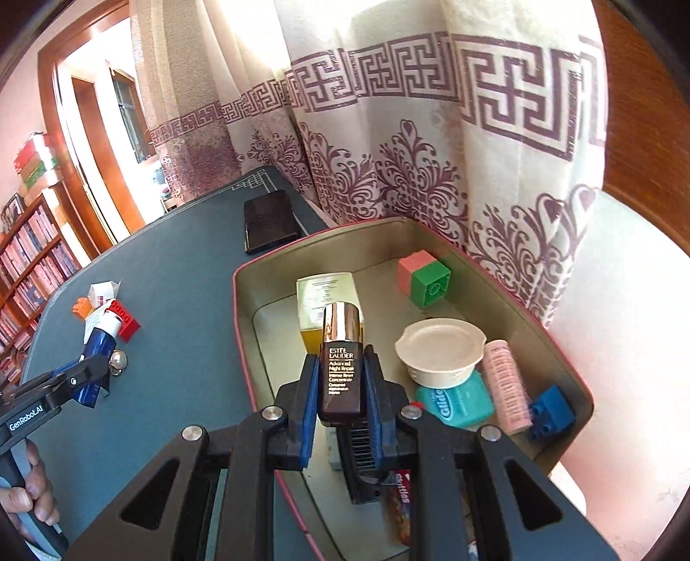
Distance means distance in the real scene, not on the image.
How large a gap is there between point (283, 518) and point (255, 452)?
5.18 inches

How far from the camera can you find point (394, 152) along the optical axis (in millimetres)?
212

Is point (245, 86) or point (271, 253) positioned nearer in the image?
point (271, 253)

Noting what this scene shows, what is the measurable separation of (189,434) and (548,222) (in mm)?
172

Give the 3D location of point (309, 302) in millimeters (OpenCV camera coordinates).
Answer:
(-22, 5, 193)

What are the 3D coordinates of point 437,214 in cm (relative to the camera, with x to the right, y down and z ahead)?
(8.3, -7.0, 21.0)

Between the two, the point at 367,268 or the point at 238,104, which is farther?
the point at 238,104

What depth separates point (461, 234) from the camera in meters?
0.198

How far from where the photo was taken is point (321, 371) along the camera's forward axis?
0.354 ft

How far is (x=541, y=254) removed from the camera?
114 mm

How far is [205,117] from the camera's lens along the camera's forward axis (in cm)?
45.4

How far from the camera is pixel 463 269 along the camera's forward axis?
20.5 cm

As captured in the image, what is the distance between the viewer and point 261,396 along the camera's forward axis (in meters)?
0.154

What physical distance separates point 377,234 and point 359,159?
0.264ft

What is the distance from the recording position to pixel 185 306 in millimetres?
289

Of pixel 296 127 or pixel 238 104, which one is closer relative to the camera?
pixel 296 127

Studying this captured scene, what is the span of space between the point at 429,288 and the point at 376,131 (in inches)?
6.04
